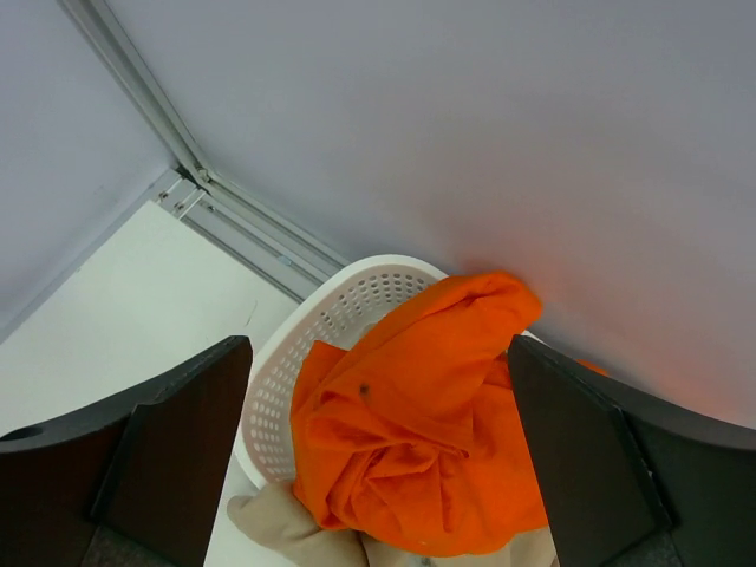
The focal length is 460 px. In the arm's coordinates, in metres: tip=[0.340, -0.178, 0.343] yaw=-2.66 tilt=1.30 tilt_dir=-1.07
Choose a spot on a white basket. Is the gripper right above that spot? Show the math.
White basket: pixel (371, 286)
Where the gripper would land: (400, 422)
Offset right in the image ≈ -0.030 m
Offset up in the image ≈ 0.145 m
Image right, in the arm's axes = (cos(yaw), sin(yaw)) = (cos(-2.66), sin(-2.66)) = (-0.886, -0.463)
Image up, in the arm's axes = (-sin(yaw), cos(yaw)) = (0.463, -0.886)
Move = offset right · image right + offset up · image up = -0.030 · (-0.886, -0.463) + 0.145 · (0.463, -0.886) = (0.094, -0.115) m
Target = tip + move = (0.340, -0.178) + (0.094, -0.115) = (0.434, -0.293) m
Length of the move = √(0.094² + (-0.115)²) = 0.149 m
Lined up (within 0.02 m)? 0.149 ≥ 0.02, so no
